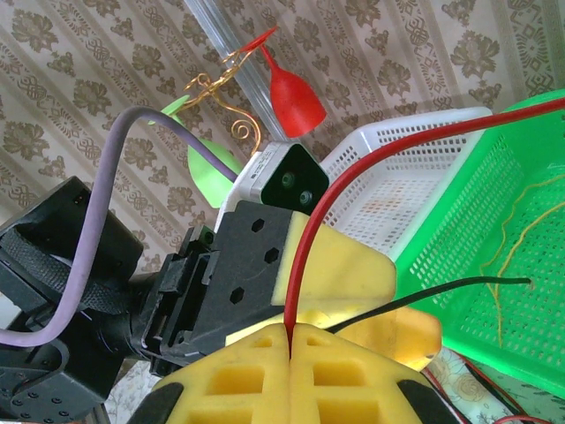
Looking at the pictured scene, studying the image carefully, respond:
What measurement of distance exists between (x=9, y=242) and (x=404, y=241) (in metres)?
0.331

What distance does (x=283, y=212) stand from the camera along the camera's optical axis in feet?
0.409

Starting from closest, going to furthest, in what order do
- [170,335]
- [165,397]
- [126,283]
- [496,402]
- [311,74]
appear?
[165,397]
[170,335]
[126,283]
[496,402]
[311,74]

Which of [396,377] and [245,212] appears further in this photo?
[245,212]

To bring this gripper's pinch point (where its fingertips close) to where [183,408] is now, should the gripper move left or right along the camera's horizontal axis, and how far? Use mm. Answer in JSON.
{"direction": "left", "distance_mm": 18}

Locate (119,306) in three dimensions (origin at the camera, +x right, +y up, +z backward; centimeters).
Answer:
(-9.2, -5.3, -19.1)

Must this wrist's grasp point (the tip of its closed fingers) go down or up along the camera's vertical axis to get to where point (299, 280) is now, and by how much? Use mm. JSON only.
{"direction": "up", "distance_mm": 18}

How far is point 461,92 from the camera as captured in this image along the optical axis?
556 mm

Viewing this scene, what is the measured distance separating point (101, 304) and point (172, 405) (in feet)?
0.490

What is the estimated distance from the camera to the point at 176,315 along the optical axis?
0.135 metres

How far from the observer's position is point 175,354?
0.126 m

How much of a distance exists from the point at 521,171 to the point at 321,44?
0.420 m

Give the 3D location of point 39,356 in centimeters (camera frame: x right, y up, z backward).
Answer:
(-14.2, -8.3, -19.6)

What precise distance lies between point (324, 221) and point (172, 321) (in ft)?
1.611

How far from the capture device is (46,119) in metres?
0.624

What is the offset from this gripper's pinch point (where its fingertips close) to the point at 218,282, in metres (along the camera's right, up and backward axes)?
(-0.025, 0.010, -0.033)

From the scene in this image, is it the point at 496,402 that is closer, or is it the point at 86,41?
the point at 496,402

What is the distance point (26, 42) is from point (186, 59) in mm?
292

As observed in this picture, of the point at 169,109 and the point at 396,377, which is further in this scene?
the point at 169,109

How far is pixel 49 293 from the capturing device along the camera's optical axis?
0.176 meters

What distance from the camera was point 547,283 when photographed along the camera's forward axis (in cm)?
35.3

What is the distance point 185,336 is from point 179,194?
2.270ft

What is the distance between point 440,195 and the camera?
0.393 metres

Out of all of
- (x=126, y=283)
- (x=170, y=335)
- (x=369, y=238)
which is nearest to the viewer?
(x=170, y=335)

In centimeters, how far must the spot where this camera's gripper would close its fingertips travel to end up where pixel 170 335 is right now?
5.9

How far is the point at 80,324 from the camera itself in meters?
0.200

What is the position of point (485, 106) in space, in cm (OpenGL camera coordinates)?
(32.1, 16.8, -54.5)
